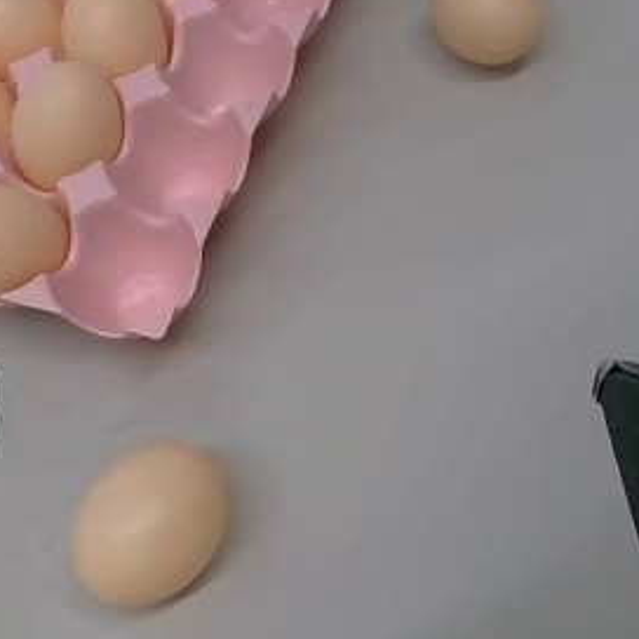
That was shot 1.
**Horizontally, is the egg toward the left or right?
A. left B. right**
A. left

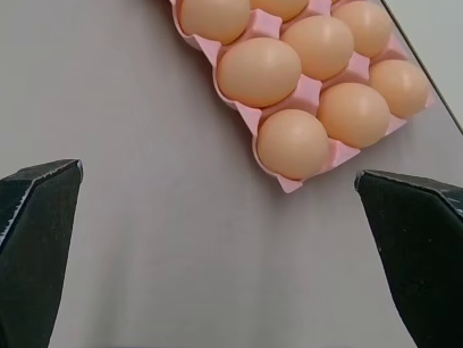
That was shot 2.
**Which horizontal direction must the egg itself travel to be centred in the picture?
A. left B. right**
A. left

